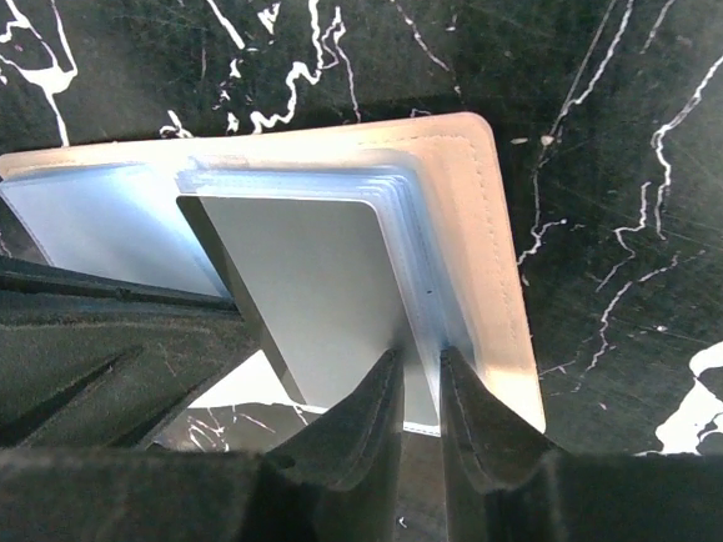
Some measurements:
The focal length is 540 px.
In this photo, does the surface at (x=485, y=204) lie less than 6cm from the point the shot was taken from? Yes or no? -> no
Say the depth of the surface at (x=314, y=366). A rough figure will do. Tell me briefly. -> Somewhere near 17cm.
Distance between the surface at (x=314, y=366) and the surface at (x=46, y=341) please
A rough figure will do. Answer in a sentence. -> I'd say 7cm.
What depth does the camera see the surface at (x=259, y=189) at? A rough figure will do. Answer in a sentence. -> I'd say 13cm.
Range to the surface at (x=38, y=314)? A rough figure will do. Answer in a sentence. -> It's about 13cm away.
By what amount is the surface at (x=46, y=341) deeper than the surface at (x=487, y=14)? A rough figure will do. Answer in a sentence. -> That's about 4cm.
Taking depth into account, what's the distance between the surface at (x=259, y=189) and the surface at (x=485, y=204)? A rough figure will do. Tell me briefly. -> roughly 5cm
